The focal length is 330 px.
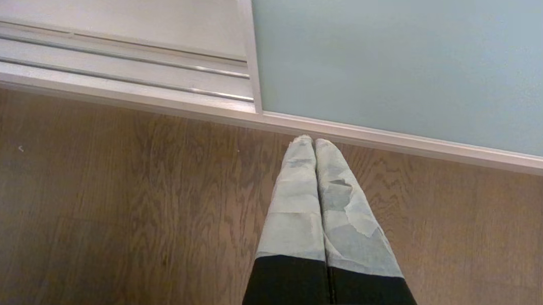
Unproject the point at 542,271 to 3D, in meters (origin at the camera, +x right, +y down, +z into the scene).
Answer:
(0.501, 0.219, 0.579)

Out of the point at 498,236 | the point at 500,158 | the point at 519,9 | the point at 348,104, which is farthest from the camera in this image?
the point at 498,236

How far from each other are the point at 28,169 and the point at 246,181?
1.293ft

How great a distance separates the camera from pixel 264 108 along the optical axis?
521 millimetres

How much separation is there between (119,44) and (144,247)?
0.354m

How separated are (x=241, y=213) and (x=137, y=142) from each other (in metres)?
0.231

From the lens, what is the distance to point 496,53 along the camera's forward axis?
287 mm

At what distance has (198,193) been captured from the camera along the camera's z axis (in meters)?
0.599

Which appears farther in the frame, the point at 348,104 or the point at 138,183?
the point at 138,183

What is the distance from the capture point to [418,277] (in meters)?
0.576

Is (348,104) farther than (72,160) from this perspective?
No

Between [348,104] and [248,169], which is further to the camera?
[248,169]

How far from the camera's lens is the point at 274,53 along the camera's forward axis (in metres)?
0.344

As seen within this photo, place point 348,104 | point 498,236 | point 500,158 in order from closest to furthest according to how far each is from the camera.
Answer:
1. point 348,104
2. point 500,158
3. point 498,236

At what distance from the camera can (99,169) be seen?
23.76 inches

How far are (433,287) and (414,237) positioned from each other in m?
0.096

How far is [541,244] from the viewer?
586 millimetres

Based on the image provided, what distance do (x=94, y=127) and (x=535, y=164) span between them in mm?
785

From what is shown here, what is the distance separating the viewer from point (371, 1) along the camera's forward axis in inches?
9.79

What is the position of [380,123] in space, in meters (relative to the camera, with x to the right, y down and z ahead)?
(0.168, -0.044, 0.502)

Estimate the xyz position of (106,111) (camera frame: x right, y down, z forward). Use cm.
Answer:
(-30.6, -7.5, 62.1)

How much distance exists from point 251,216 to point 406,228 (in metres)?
0.284

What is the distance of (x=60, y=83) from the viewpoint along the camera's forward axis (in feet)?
1.869
